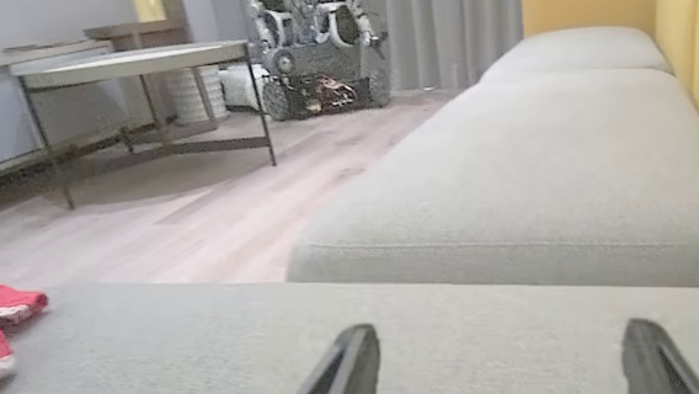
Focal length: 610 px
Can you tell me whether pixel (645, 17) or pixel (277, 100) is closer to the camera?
pixel (645, 17)
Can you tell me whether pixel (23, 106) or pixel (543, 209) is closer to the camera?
pixel (543, 209)
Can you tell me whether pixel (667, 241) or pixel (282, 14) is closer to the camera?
pixel (667, 241)
